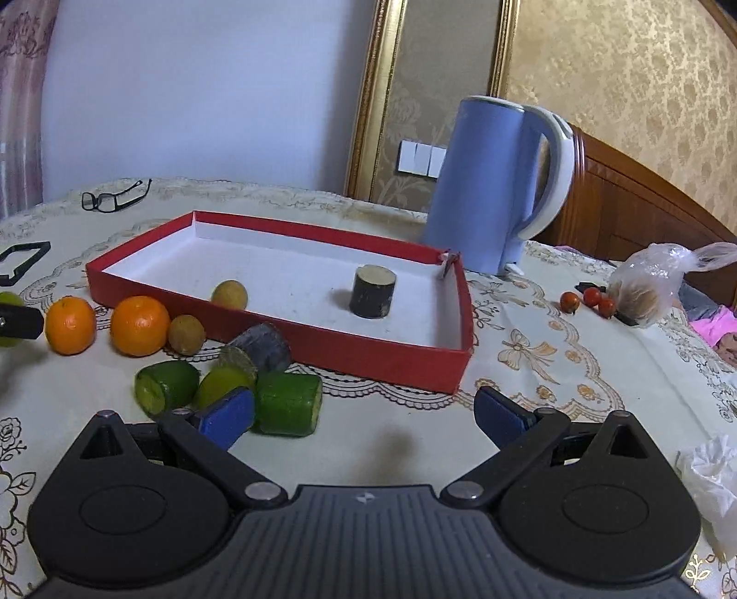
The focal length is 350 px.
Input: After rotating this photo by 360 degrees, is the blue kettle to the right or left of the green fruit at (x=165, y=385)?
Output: right
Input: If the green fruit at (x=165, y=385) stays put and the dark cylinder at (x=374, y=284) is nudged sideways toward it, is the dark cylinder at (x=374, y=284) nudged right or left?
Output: left
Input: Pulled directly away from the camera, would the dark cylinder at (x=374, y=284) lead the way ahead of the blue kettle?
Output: no
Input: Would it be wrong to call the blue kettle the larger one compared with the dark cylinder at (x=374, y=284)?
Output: no
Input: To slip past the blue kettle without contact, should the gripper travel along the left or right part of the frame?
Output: left
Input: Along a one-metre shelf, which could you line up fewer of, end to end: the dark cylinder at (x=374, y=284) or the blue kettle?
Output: the blue kettle
